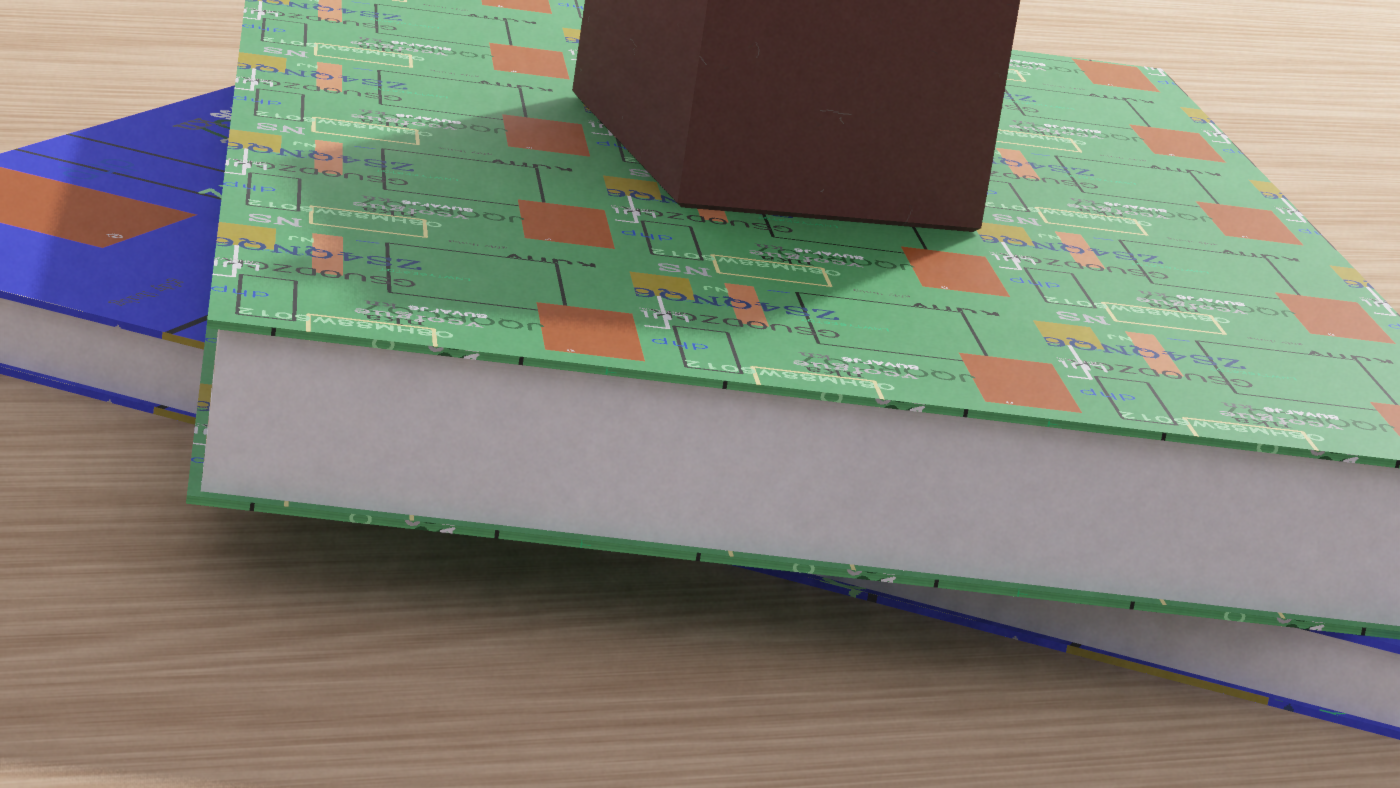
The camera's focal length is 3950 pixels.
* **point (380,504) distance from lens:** 451 mm.
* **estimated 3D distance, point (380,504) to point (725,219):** 91 mm.
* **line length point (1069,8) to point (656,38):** 399 mm.
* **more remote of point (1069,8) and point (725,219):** Point (1069,8).
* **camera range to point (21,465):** 487 mm.
